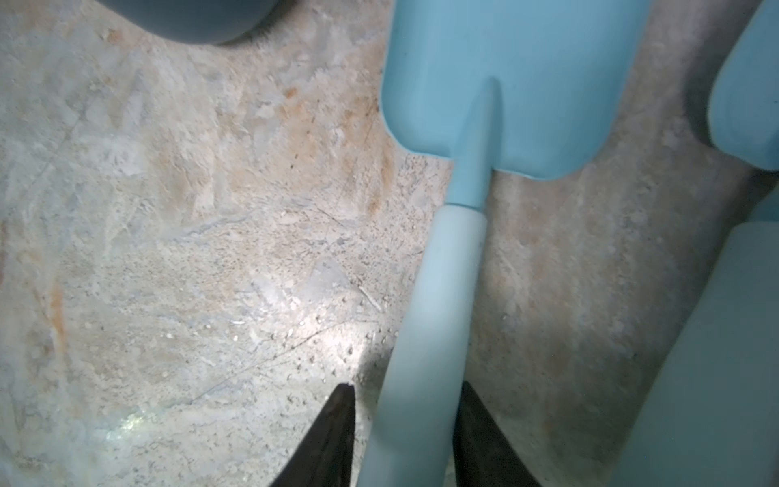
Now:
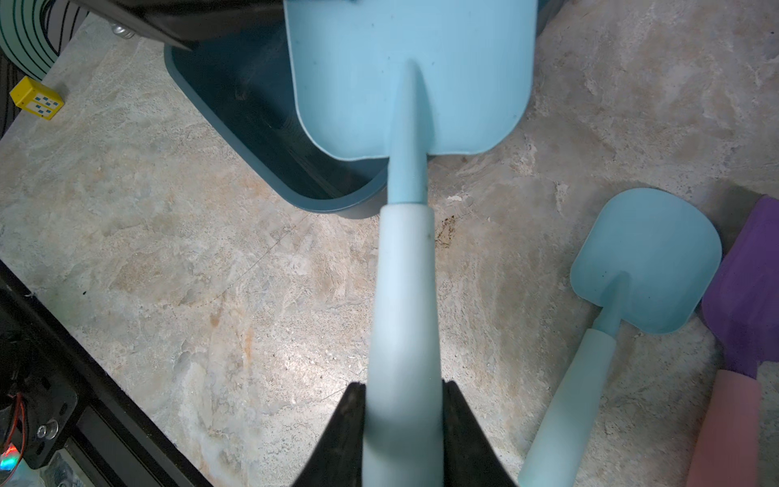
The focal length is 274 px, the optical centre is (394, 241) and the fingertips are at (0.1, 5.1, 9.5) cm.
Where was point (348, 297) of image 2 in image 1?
[221, 209]
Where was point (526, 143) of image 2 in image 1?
out of view
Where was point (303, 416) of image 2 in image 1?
[164, 430]
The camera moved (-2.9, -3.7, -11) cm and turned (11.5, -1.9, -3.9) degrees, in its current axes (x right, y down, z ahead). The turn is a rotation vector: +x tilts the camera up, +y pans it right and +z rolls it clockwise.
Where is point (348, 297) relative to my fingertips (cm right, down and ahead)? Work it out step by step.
In image 1: (221, 209)
Lens distortion: small
Corrected for the turn = (221, 209) rotated by (-11.5, 1.9, 3.9) degrees = (235, 253)
Shift in x = 235 - 348 = -113 px
Pixels from centre = 235 - 394 = -159 px
Depth = (focal length * move right - pixels from centre * move ahead) / shift = (274 * (-2.9) - (-159) * (-11)) / (-113) = (-794.6 - 1749) / (-113) = -2543.6 / (-113) = 22.5 cm
Right of the camera ≈ -3.8 cm
Down from the camera ≈ 4.3 cm
Offset = (right, down, depth) - fingertips = (-3.8, 4.3, 22.5) - (0.1, 5.1, 9.5) = (-3.9, -0.8, 13.0) cm
Between the fingers? no
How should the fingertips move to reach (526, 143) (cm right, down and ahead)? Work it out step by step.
In image 1: out of view, so can't triangulate
Depth by eye ≈ 22.1 cm
Right of the camera ≈ 10.6 cm
Down from the camera ≈ -7.4 cm
Offset = (right, down, depth) - fingertips = (10.6, -7.4, 22.1) - (0.1, 5.1, 9.5) = (10.5, -12.5, 12.6) cm
Between the fingers? no
